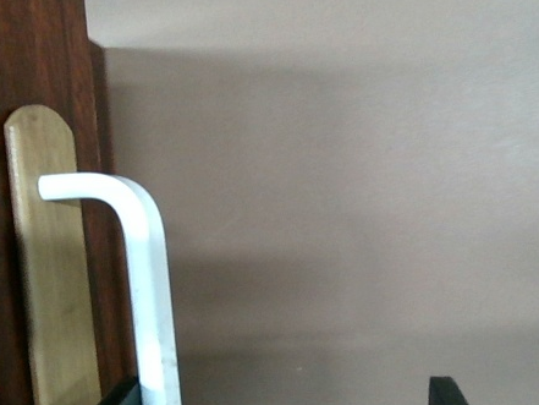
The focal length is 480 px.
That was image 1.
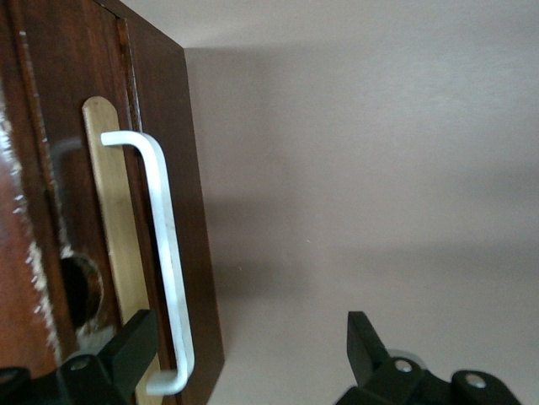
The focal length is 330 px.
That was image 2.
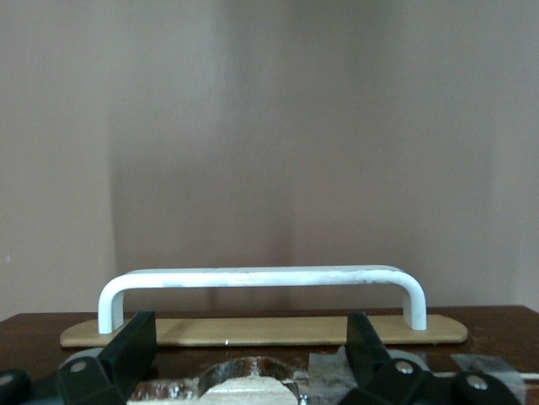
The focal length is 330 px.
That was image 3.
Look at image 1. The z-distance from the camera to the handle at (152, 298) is 14.0 cm.
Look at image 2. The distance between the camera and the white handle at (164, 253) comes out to 19.2 cm.
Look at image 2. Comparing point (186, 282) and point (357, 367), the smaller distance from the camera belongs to point (357, 367).
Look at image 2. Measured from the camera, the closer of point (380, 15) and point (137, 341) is point (137, 341).
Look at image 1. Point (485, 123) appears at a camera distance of 26.0 cm.
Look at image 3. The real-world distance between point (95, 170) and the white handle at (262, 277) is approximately 22.1 cm.
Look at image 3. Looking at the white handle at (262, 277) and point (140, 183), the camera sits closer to the white handle at (262, 277).
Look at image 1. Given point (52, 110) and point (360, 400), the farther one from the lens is point (360, 400).
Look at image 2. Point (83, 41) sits 17.9 cm from the camera.
